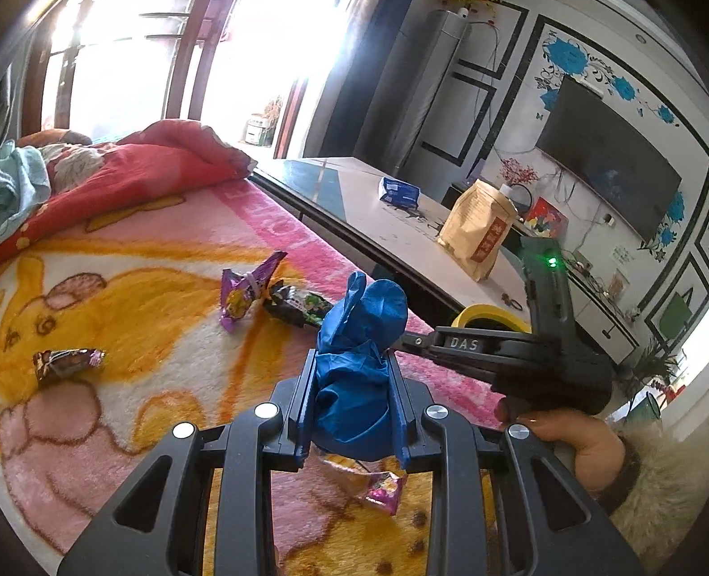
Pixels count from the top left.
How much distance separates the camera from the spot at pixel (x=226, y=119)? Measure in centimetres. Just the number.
209.4
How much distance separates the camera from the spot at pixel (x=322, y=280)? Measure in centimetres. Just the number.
31.1
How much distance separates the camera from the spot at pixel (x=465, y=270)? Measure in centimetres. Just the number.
78.1
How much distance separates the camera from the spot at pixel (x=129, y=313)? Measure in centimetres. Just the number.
18.4
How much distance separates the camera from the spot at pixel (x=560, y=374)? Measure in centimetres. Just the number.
11.9
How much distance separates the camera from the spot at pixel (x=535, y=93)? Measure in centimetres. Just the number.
142.9
